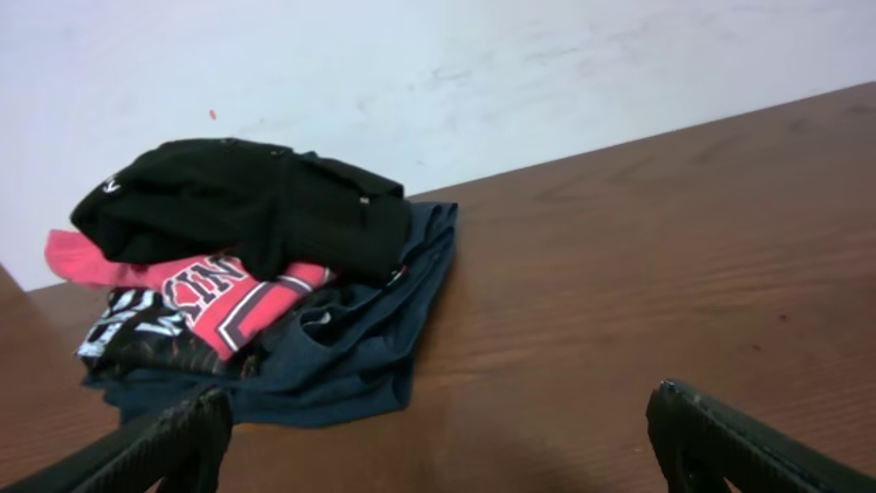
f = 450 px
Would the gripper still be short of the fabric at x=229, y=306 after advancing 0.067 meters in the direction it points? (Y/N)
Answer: Y.
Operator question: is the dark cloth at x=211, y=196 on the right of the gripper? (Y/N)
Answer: N.
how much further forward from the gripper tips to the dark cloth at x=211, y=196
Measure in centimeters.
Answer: The approach depth from the fingertips to the dark cloth at x=211, y=196 is about 20.6 centimeters.
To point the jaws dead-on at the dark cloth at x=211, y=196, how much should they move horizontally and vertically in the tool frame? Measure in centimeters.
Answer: Aligning the claw with the dark cloth at x=211, y=196 in gripper coordinates takes 15.2 centimeters left and 2.7 centimeters down.
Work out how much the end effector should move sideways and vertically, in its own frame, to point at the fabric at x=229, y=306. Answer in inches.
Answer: The alignment correction needed for the fabric at x=229, y=306 in the tool frame is 5.4 inches left and 3.4 inches down.
